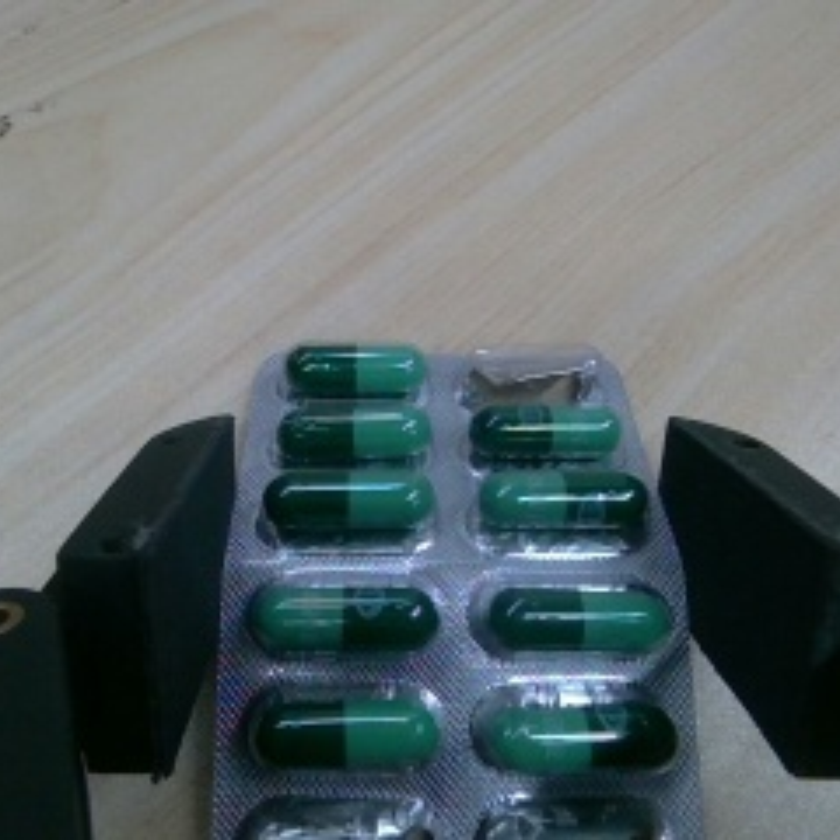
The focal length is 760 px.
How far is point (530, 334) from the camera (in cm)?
13.1
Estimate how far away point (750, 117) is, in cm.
15.6
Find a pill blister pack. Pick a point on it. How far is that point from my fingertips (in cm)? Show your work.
Where the fingertips would meet: pixel (446, 470), depth ≈ 11.4 cm
Pill blister pack: pixel (453, 579), depth ≈ 8.4 cm
Ahead = object depth - fingertip depth = 8.4 - 11.4 = -3.0 cm
Right of the fingertips ≈ -0.2 cm
Down from the fingertips ≈ 1.0 cm
Total distance = sqrt(ahead^2 + right^2 + down^2) = sqrt((-3.0)^2 + (-0.2)^2 + 1.0^2) = 3.2 cm
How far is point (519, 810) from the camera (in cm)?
7.6
